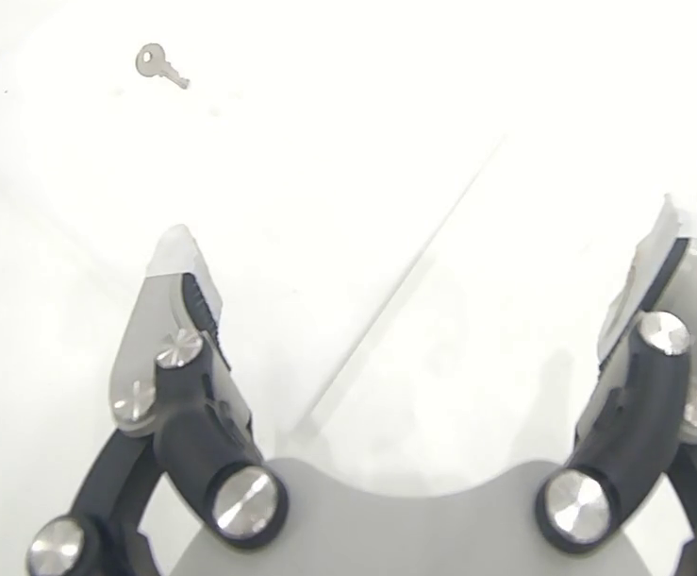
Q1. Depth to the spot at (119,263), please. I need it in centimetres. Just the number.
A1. 23.4

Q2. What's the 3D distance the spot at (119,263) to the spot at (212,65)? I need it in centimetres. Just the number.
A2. 13.3

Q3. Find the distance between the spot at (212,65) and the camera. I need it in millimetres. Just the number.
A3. 269

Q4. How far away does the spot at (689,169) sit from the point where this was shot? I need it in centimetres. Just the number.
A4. 21.6

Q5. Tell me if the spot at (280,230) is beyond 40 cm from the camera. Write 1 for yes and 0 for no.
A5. 0

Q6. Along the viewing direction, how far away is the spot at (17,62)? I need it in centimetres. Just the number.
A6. 28.6

